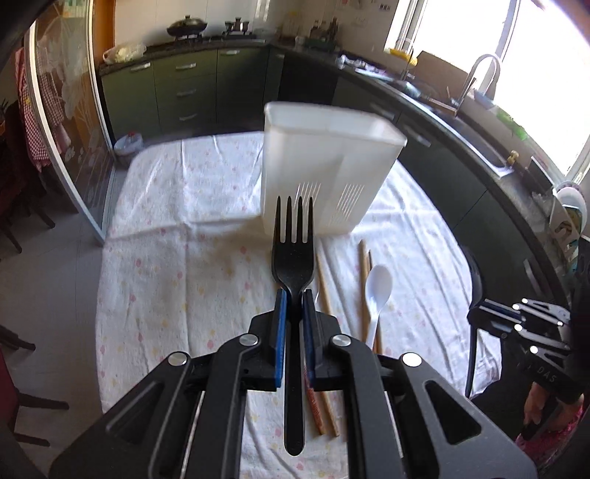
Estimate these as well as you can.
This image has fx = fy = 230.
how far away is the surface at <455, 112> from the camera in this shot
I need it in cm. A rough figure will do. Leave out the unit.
64
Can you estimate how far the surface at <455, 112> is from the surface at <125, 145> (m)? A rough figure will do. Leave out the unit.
1.98
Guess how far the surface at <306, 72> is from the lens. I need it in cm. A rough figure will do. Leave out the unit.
103
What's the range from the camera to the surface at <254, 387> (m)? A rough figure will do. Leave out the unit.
0.07
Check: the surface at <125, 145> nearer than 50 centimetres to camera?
Nope.
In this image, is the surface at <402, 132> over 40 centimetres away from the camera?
Yep.
